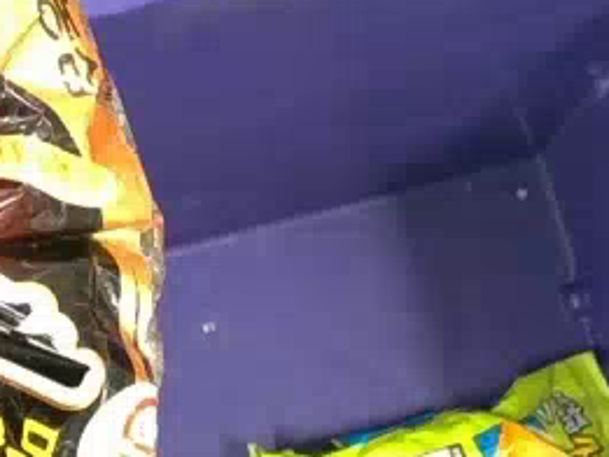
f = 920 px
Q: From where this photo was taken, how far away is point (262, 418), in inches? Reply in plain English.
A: Point (262, 418) lies at roughly 15.0 inches from the camera.
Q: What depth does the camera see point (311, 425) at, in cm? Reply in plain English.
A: Seen from the camera, point (311, 425) lies at a depth of 38.0 centimetres.
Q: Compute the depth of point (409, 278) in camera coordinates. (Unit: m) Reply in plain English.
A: Point (409, 278) lies at roughly 0.396 metres from the camera.
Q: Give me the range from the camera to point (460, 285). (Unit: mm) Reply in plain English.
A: Point (460, 285) sits 396 millimetres from the camera.
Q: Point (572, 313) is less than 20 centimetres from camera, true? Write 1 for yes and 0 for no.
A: 0
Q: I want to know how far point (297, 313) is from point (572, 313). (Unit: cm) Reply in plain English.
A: The 3D distance between point (297, 313) and point (572, 313) comes to 11.5 centimetres.
